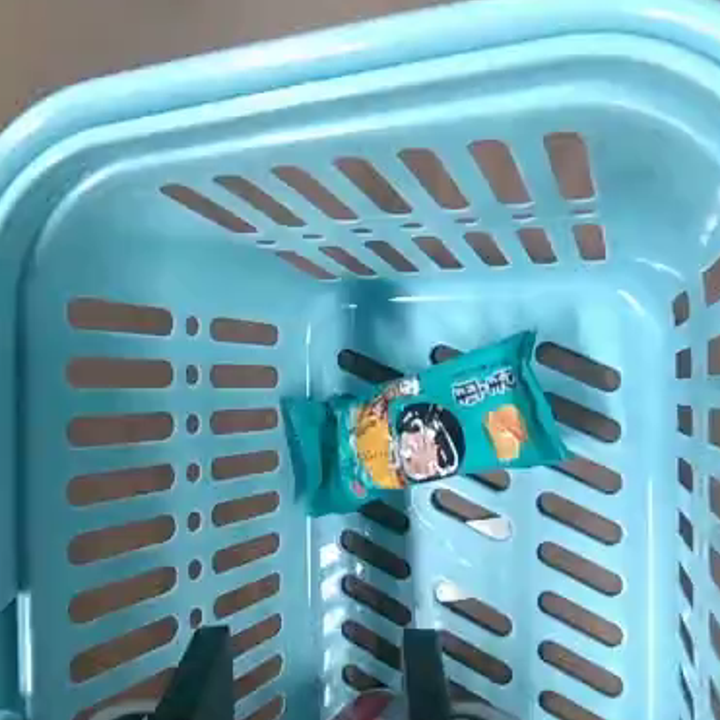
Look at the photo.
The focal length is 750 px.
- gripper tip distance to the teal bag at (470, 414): 16.6 cm
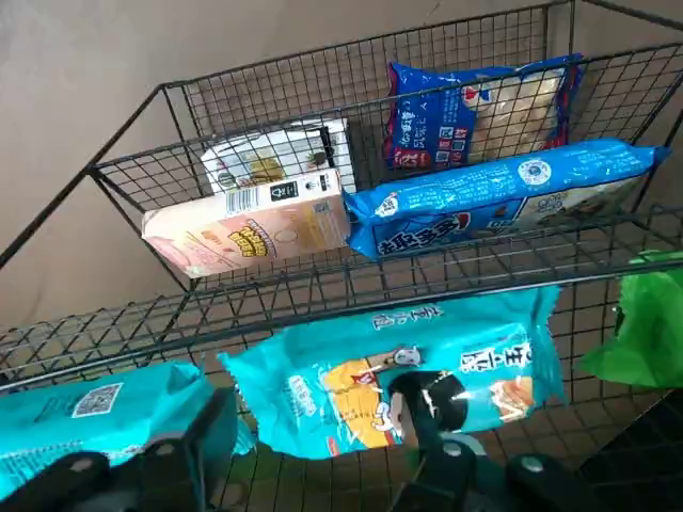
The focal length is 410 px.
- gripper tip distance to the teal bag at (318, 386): 1.6 cm
